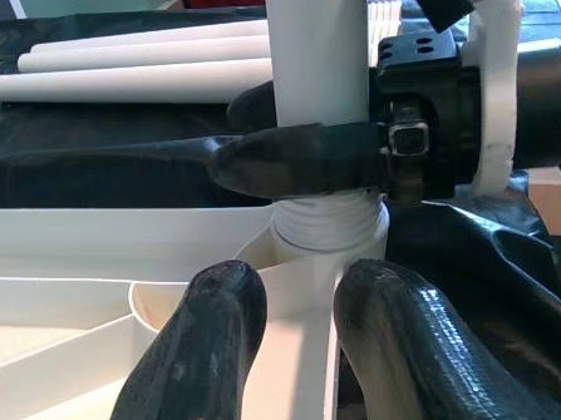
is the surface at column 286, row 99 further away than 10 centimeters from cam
yes

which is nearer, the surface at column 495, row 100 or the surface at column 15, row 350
the surface at column 495, row 100

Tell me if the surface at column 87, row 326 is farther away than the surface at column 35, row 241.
no

